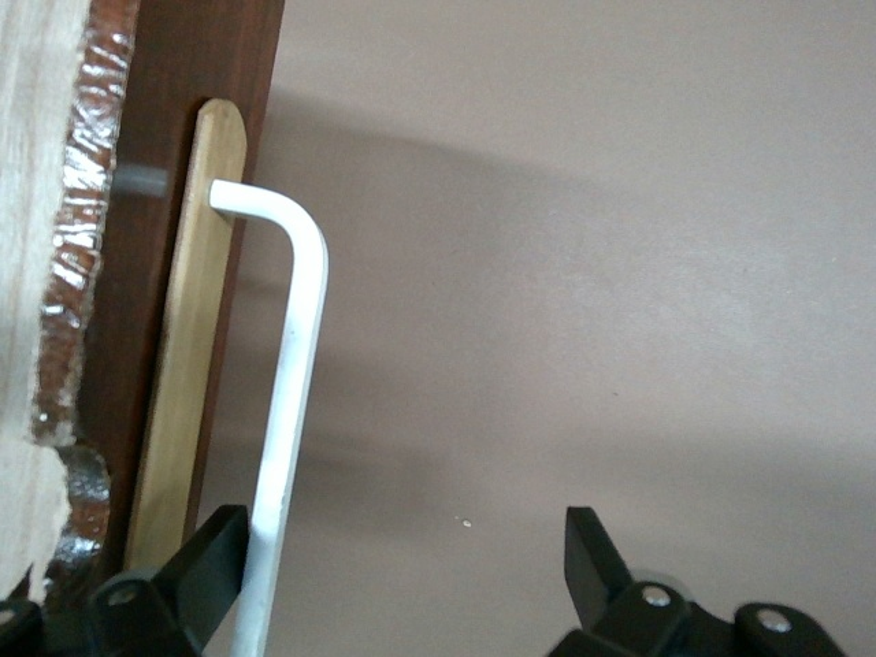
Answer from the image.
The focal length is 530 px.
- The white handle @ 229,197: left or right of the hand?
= left
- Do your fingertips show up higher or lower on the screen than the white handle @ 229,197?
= lower
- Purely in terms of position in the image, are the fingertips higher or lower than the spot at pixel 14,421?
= lower
